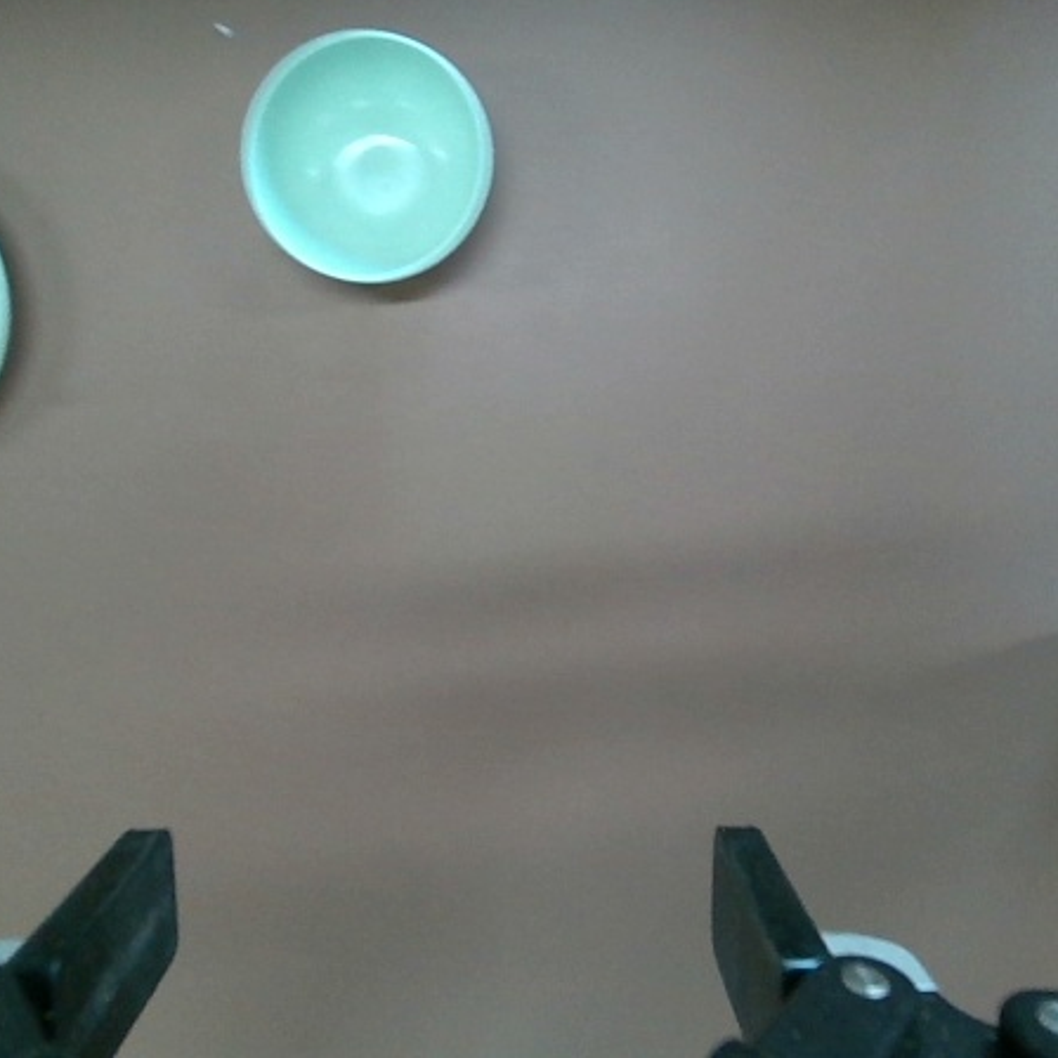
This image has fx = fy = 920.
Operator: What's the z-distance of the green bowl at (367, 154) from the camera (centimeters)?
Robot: ~54.0 centimeters
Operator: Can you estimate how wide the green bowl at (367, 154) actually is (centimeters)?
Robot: ~13.9 centimeters
